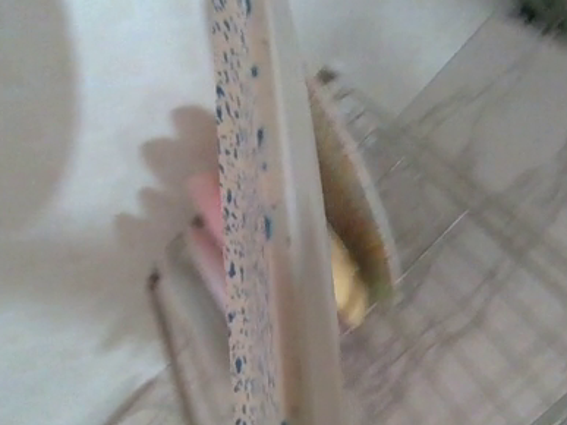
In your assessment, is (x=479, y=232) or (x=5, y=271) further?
(x=5, y=271)

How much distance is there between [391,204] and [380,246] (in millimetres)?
173

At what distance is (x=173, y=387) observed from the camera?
0.707 m

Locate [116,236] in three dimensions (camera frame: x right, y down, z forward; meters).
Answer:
(-0.171, 0.026, 0.609)

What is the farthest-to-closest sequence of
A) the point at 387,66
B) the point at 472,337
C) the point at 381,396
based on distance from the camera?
the point at 387,66, the point at 381,396, the point at 472,337

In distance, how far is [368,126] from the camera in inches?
25.30

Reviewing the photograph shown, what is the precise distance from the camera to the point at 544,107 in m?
0.524

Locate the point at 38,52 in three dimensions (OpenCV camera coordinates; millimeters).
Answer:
(-194, -127, 489)

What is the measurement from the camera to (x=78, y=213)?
0.580 meters

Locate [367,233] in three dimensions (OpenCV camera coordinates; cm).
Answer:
(6.6, 1.7, 45.4)

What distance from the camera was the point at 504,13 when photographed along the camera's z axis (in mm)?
623

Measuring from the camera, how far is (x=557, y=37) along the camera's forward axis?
567 mm

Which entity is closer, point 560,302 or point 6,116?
point 560,302

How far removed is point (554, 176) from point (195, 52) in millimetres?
334

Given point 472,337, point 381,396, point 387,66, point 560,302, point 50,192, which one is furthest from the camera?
point 387,66

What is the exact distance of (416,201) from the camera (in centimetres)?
57.7

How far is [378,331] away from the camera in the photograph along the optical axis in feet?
1.760

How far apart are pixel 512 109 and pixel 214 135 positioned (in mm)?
290

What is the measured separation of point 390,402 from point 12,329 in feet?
1.330

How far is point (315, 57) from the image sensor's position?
58.1 cm

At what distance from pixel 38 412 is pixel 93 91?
0.415 meters

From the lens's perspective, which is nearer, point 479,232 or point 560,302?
point 560,302

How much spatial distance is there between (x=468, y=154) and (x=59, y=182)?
1.273 feet
